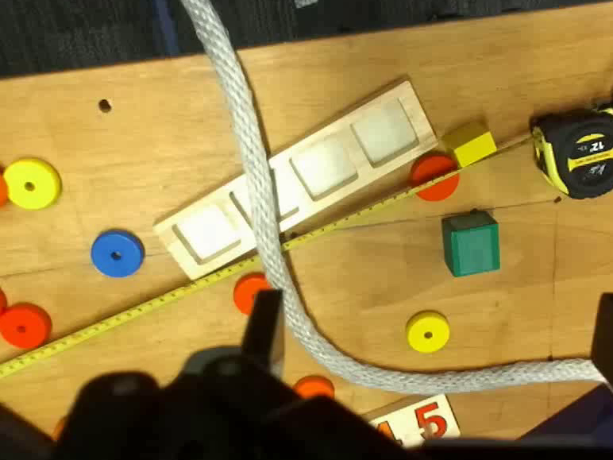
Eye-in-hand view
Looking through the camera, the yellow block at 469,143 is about 40 centimeters away.
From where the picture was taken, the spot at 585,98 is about 42 centimeters away.
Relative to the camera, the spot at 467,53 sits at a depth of 40 centimeters.
